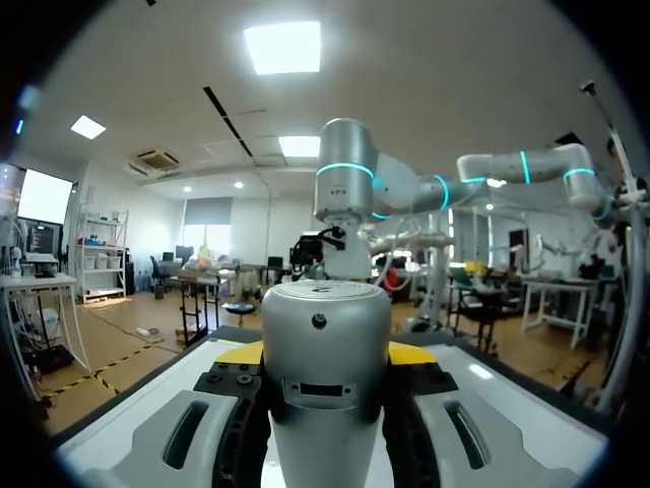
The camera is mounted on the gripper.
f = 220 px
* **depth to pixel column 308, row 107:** 203.5 centimetres
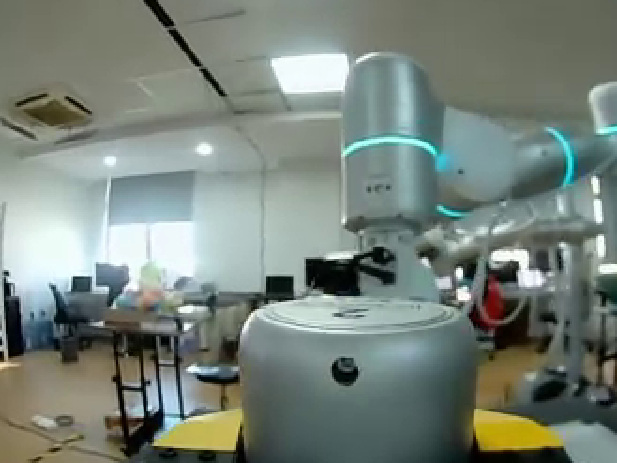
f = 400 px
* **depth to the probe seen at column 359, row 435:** 6.5 centimetres
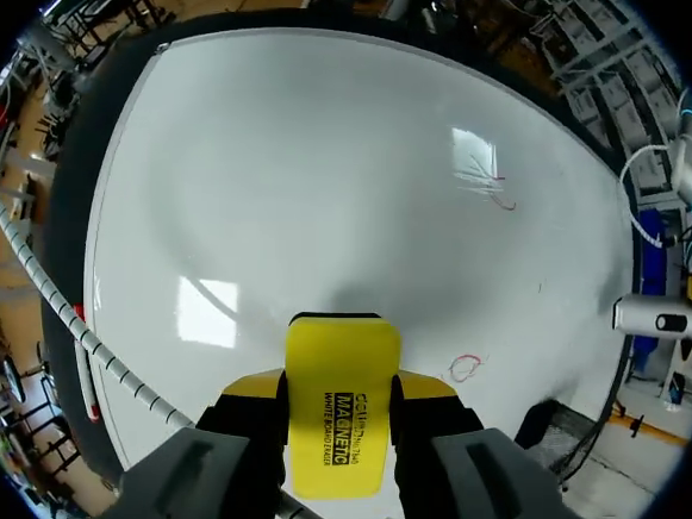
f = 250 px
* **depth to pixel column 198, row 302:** 15.7 centimetres
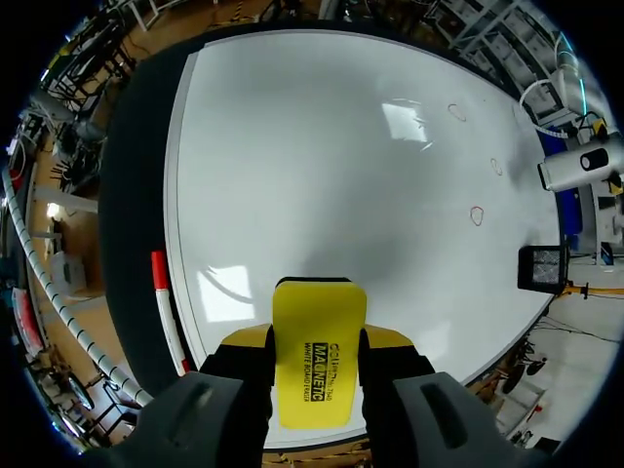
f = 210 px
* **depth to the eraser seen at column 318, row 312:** 9.4 centimetres
